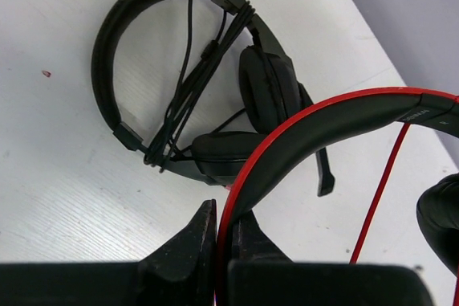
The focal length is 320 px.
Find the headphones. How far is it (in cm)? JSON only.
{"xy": [274, 96], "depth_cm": 26.6}
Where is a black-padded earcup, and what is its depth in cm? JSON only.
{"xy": [443, 206], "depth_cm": 14.3}
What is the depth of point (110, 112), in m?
0.259
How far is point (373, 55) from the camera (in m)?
0.384
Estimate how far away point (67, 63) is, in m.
0.264
